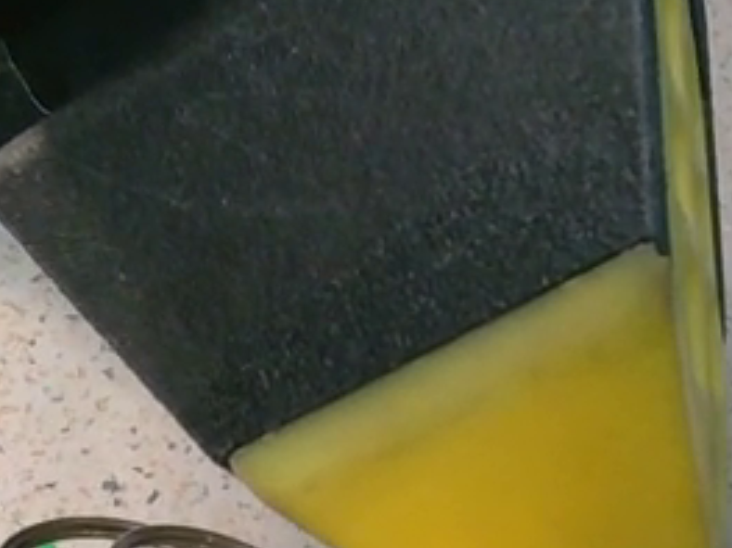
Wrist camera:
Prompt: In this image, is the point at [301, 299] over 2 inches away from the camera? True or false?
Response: True.

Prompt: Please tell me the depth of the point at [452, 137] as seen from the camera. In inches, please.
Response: 3 inches.

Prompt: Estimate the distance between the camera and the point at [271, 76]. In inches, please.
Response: 3 inches.

